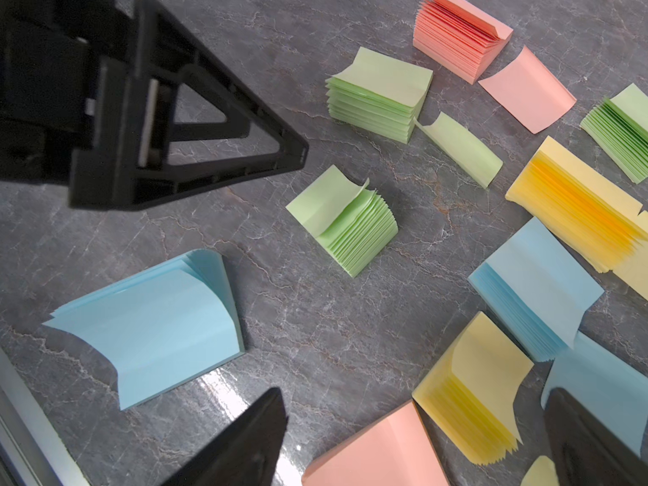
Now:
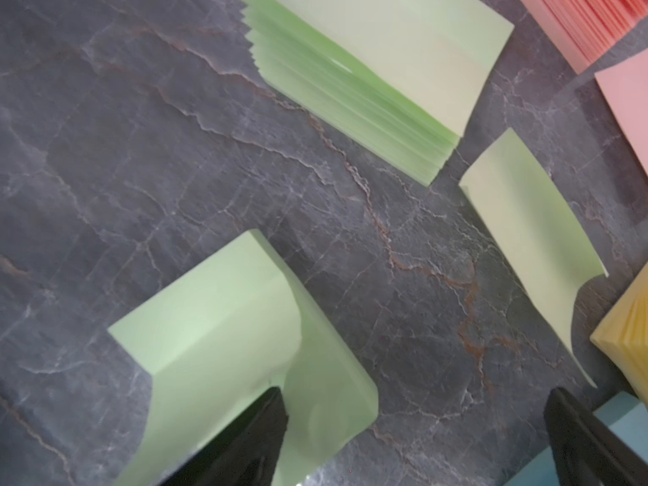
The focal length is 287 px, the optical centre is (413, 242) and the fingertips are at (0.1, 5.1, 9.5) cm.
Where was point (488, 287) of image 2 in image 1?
[445, 182]
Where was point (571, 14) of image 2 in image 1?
[456, 59]
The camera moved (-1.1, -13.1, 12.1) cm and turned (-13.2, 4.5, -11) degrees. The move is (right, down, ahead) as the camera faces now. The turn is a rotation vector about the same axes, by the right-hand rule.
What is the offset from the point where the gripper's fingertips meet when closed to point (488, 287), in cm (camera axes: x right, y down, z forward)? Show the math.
Match in image 1: (445, 182)
Lens distortion: small
Corrected for the turn = (445, 182) rotated by (13.2, -4.5, 11) degrees = (442, 115)
Shift in y = 115 − 287 = -172 px
Pixels from centre = 115 − 242 = -127 px
Depth = (focal length × move down − pixels from centre × move ahead) ÷ shift = (287 × (-13.1) − (-127) × 12.1) ÷ (-172) = (-3759.7 − (-1536.7)) ÷ (-172) = -2223 ÷ (-172) = 12.9 cm
Right of the camera = (x − centre x) × depth ÷ focal length = (488 − 413) × 12.9 ÷ 287 = 3.4 cm
Down from the camera = (y − centre y) × depth ÷ focal length = (287 − 242) × 12.9 ÷ 287 = 2.0 cm
Offset = (right, down, depth) − fingertips = (3.4, 2.0, 12.9) − (0.1, 5.1, 9.5) = (3.3, -3.1, 3.4) cm
Would the fingertips close on that exact spot? no
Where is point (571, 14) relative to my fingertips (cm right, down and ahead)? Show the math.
Match in image 1: (456, 59)
Lens distortion: small, but non-square pixels can throw off triangulation
Depth ≈ 13.4 cm
Right of the camera ≈ 7.3 cm
Down from the camera ≈ -10.0 cm
Offset = (right, down, depth) − fingertips = (7.3, -10.0, 13.4) − (0.1, 5.1, 9.5) = (7.2, -15.1, 3.9) cm
Would the fingertips close on that exact spot? no
